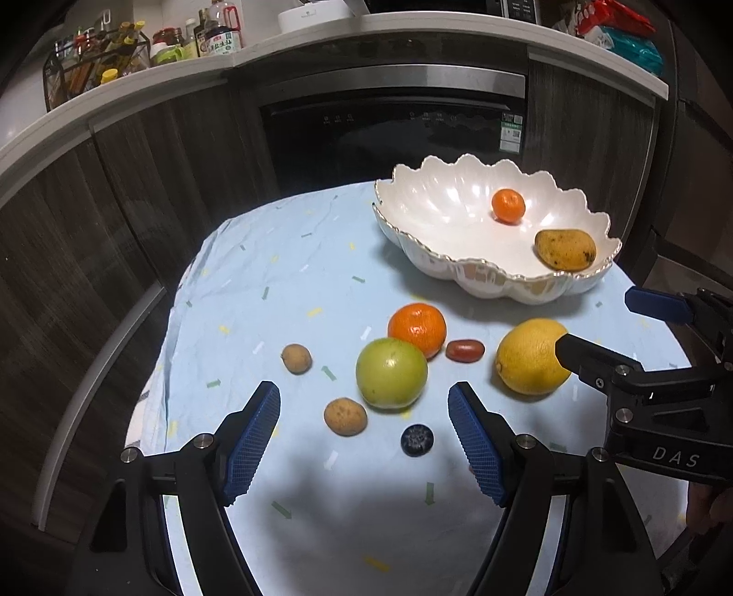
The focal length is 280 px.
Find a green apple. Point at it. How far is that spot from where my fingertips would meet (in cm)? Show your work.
Where the fingertips would meet: at (362, 385), depth ≈ 13.1 cm
Green apple: at (390, 367), depth ≈ 16.9 cm
Ahead = object depth − fingertip depth = 16.9 − 13.1 = 3.8 cm
Right of the fingertips ≈ 1.7 cm
Down from the fingertips ≈ -0.1 cm
Distance = √(ahead² + right² + down²) = √(3.8² + 1.7² + (-0.1)²) = 4.2 cm
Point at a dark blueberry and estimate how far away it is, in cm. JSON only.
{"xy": [416, 441], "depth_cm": 16.2}
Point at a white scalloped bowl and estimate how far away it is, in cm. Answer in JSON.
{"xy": [434, 210], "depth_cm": 35.2}
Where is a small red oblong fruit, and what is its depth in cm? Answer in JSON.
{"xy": [462, 350], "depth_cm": 20.7}
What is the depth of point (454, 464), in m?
0.16
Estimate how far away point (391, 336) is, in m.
0.21
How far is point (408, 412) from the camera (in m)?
0.19
